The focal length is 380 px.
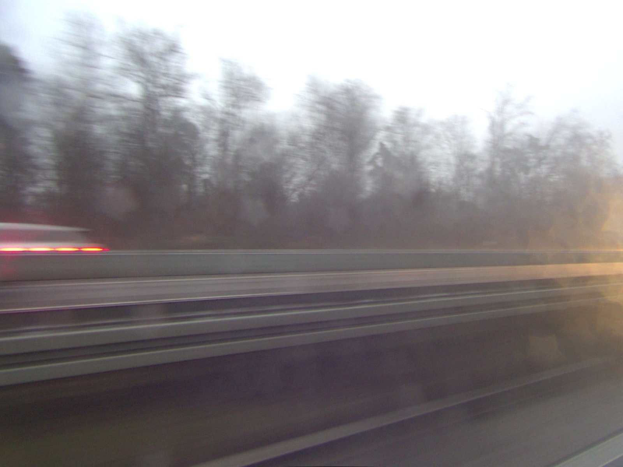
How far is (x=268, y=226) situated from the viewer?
31.2m

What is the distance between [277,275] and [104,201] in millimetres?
7255

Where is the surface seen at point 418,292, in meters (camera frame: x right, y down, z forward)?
(1.30, 0.69, 4.58)

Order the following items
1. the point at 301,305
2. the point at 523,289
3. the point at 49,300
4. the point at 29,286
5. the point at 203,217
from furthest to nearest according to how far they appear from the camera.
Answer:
the point at 203,217 → the point at 523,289 → the point at 301,305 → the point at 49,300 → the point at 29,286

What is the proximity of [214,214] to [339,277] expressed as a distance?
1049 inches

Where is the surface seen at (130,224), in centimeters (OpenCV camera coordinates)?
(-427, -20, 935)

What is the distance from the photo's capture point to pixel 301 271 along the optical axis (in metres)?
3.86

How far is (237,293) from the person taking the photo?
3927 millimetres

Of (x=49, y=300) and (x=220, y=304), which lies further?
(x=220, y=304)

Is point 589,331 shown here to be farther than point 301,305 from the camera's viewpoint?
Yes

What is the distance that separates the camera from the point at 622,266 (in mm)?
6983

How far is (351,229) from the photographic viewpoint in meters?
34.1

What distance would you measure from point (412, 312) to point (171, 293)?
98.4 inches

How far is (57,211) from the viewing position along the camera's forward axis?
8.89m

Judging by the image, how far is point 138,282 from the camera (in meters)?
3.20

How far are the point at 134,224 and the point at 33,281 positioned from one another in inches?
274

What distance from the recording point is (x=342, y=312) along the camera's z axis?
3.75 m

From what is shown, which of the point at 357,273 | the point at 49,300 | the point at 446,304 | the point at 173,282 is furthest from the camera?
the point at 446,304

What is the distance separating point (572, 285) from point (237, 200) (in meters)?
29.4

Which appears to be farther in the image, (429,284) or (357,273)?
(429,284)

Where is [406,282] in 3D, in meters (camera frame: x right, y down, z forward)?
(1.19, 0.59, 4.72)

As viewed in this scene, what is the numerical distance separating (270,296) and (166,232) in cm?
149

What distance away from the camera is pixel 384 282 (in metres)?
4.77
